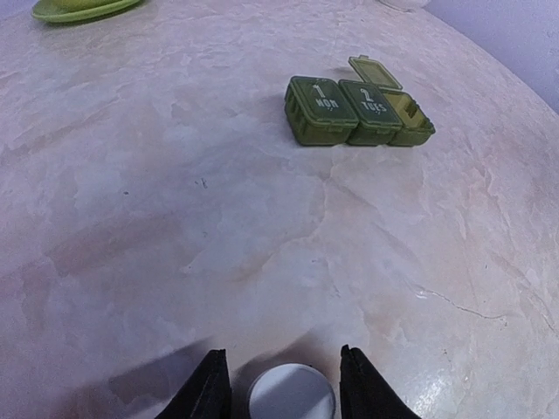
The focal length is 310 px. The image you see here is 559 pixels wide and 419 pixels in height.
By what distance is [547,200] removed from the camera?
0.638ft

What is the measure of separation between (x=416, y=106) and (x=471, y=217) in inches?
3.09

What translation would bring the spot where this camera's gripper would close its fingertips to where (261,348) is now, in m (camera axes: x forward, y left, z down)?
(0.010, 0.008, -0.001)

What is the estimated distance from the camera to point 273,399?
0.274ft

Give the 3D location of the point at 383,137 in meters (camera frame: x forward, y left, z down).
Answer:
(0.162, -0.057, -0.040)

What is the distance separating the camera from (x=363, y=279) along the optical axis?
12.7cm

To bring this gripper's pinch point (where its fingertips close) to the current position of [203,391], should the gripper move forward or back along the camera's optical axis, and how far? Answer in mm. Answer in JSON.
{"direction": "back", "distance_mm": 26}

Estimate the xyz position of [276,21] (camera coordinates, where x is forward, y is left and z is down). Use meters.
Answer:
(0.265, 0.004, -0.186)

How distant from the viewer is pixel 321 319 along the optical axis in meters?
0.114

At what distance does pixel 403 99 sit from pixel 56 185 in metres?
0.207

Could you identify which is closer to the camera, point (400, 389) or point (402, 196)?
point (400, 389)

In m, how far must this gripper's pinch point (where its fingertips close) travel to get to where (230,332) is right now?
0.023

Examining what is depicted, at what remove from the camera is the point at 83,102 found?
0.520ft

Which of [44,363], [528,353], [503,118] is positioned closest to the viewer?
[44,363]

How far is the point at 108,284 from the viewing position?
0.345 feet

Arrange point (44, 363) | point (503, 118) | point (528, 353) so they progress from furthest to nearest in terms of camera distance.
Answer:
point (503, 118) → point (528, 353) → point (44, 363)

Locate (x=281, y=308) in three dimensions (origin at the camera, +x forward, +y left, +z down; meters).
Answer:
(0.114, 0.000, 0.038)

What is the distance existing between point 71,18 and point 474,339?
388mm

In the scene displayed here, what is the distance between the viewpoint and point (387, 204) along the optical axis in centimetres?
15.3

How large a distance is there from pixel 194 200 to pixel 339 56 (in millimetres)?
190

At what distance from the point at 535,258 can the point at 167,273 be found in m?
0.218

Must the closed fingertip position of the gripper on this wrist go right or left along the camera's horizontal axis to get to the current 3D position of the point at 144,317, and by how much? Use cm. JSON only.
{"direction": "left", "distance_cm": 5.1}

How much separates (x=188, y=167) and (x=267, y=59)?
12.2cm

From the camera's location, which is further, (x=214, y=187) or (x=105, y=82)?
(x=105, y=82)

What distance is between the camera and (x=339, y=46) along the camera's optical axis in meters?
0.255

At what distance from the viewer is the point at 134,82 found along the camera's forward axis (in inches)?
6.92

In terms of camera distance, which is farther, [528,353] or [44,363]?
[528,353]
